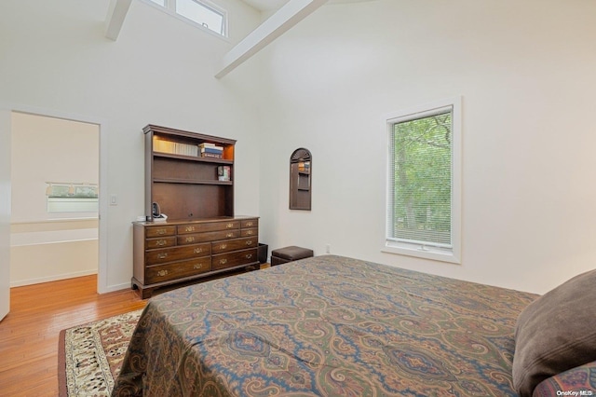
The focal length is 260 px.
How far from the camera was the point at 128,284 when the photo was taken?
134 inches

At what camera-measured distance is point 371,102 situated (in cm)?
338

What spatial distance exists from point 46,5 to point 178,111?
1632mm

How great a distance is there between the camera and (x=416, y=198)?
3.10 meters

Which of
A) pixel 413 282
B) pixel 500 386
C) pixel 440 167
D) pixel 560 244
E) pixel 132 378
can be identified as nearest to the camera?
pixel 500 386

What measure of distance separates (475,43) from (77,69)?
14.3 ft

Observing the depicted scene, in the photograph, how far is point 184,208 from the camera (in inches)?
155

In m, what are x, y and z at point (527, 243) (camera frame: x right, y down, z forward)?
(2.07, 0.41, 2.34)

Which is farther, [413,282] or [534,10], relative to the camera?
[534,10]

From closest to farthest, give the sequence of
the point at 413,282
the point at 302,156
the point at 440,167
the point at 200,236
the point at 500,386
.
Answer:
the point at 500,386 < the point at 413,282 < the point at 440,167 < the point at 200,236 < the point at 302,156

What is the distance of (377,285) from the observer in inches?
62.5

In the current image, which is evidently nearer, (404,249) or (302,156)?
(404,249)

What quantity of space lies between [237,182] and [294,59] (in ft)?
7.45

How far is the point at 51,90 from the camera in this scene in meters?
2.89

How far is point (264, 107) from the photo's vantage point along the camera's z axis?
477 cm

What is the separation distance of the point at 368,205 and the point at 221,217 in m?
2.26

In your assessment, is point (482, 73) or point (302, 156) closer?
point (482, 73)

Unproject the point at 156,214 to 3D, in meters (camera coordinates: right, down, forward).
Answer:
(-1.91, 0.22, 3.51)

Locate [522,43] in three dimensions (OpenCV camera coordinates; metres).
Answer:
(2.01, -1.39, 2.32)

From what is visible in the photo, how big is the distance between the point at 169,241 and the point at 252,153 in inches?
87.9

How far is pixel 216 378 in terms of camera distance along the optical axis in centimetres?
76

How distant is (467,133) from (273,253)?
9.40 ft

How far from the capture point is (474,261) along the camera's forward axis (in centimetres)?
263
